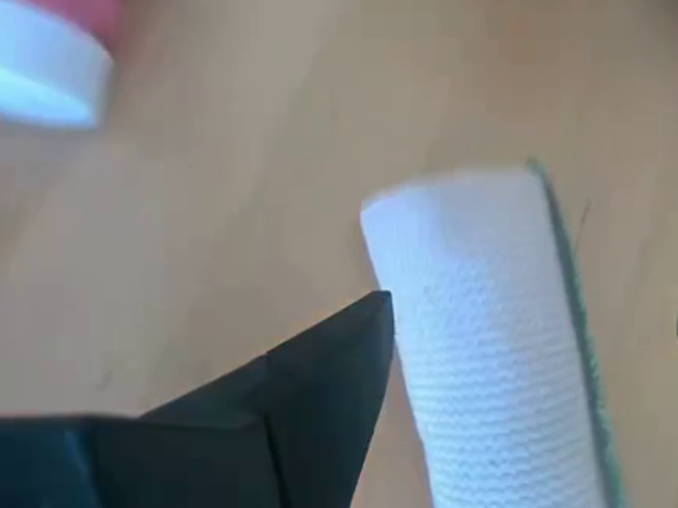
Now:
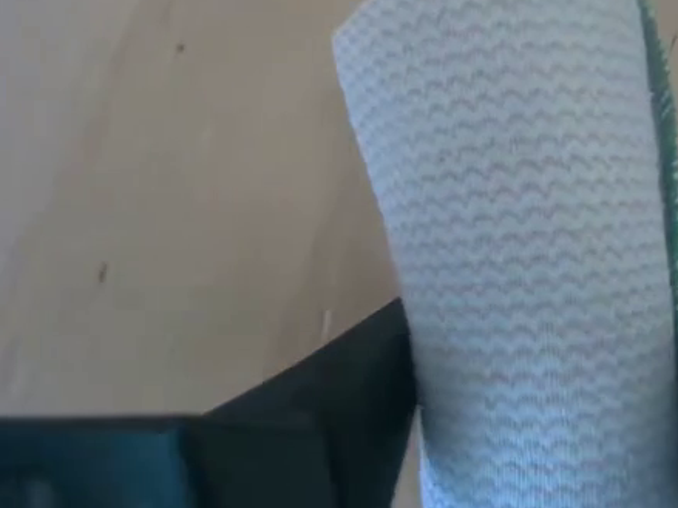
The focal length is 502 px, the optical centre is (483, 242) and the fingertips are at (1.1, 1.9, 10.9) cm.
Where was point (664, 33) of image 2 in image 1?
[575, 203]
